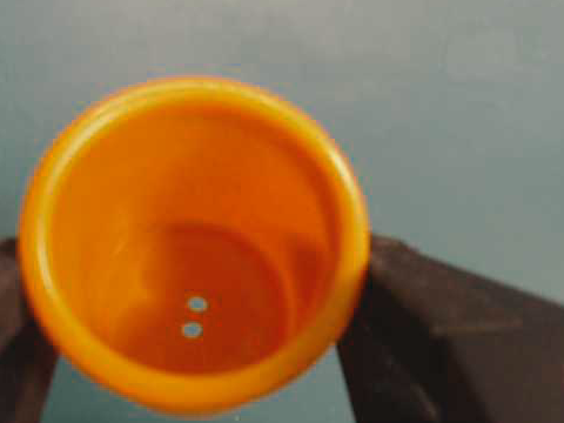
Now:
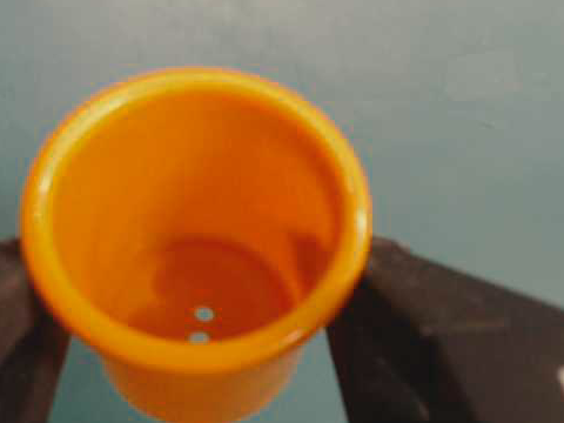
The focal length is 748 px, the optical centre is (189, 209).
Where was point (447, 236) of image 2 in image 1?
[447, 215]
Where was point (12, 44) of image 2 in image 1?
[16, 30]
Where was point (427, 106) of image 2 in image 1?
[427, 85]
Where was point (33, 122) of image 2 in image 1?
[37, 107]
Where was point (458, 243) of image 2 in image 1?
[459, 221]
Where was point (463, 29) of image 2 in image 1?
[464, 8]
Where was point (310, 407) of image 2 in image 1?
[312, 383]
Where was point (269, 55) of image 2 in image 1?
[270, 37]
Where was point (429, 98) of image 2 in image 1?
[430, 77]
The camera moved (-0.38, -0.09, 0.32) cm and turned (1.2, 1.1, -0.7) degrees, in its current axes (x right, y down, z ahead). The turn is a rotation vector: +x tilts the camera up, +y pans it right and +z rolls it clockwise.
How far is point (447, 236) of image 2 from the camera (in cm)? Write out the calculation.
Same point in image 1: (447, 215)
Lens distortion: small
Corrected for the turn = (447, 215) rotated by (-1.2, -1.1, 0.7) degrees = (431, 234)
Disparity in x = 431 - 447 = -16 px
Pixels from centre = 431 - 189 = 242 px
Depth = (focal length × move right - pixels from centre × move ahead) / disparity = (748 × (-0.38) - 242 × 0.32) / (-16) = (-284.24 - 77.44) / (-16) = -361.68 / (-16) = 22.6 cm
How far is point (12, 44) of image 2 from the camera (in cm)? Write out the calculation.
Same point in image 1: (16, 30)
Lens distortion: small
Corrected for the turn = (16, 30) rotated by (-1.2, -1.1, 0.7) degrees = (4, 44)
Disparity in x = 4 - 12 = -8 px, too small to triangulate
Depth by eye ≈ 25.6 cm
